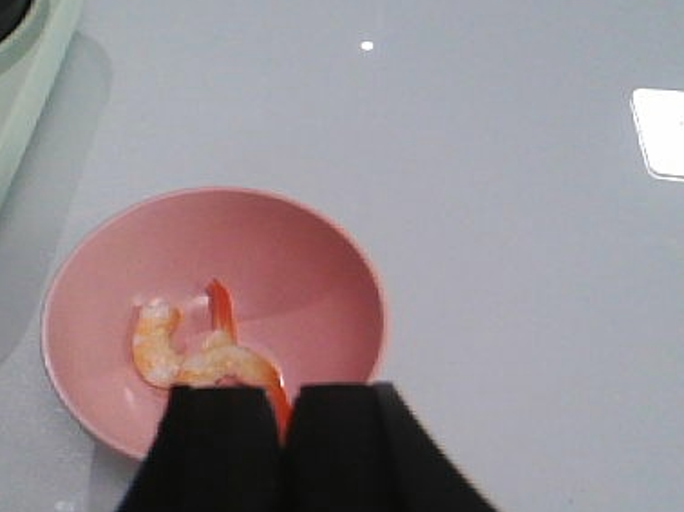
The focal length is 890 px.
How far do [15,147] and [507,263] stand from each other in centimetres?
24.9

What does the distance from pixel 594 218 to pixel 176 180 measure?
0.22m

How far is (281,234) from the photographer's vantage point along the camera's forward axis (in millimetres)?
394

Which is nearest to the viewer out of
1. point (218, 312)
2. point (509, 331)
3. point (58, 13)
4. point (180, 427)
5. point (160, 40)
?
point (180, 427)

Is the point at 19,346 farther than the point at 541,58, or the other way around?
the point at 541,58

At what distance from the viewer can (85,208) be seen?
0.46 meters

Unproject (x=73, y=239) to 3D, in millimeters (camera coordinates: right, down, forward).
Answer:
(-136, -8, 442)

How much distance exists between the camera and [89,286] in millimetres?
363

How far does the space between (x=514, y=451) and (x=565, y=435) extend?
0.03 meters

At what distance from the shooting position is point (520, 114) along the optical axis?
538 mm

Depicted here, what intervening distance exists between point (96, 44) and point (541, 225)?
293 millimetres

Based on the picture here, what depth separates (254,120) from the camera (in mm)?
514

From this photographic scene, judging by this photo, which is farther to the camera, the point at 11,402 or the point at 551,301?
the point at 551,301

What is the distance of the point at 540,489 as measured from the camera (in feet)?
1.25

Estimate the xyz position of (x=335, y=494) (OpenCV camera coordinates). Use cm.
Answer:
(-0.1, 2.3, 8.7)

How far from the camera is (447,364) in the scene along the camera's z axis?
0.41 meters

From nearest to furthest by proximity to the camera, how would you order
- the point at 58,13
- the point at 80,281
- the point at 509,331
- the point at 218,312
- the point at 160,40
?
the point at 80,281
the point at 218,312
the point at 509,331
the point at 58,13
the point at 160,40

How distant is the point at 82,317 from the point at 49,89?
0.543 ft

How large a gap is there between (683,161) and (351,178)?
189 millimetres

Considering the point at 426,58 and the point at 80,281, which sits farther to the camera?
the point at 426,58

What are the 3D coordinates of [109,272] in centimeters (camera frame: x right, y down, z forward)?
(-9.9, 0.7, 37.3)

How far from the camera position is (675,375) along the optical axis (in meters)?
0.42

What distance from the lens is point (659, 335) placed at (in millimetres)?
438
